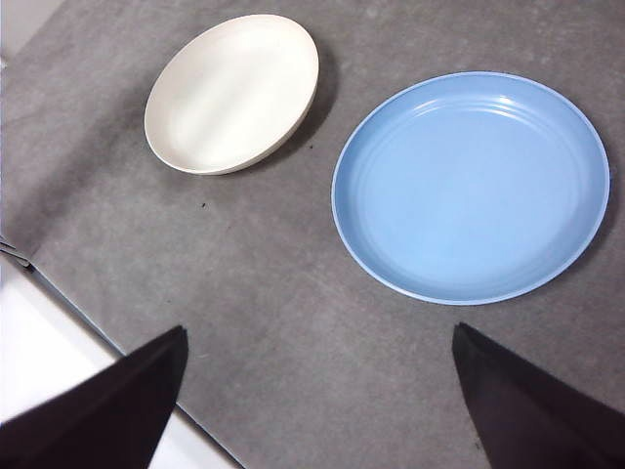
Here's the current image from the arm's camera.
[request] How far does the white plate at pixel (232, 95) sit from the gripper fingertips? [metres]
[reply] 0.411
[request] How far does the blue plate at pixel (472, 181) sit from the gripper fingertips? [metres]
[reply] 0.270
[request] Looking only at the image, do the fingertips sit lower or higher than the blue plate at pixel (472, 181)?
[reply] lower
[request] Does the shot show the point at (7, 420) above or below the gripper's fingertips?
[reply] below
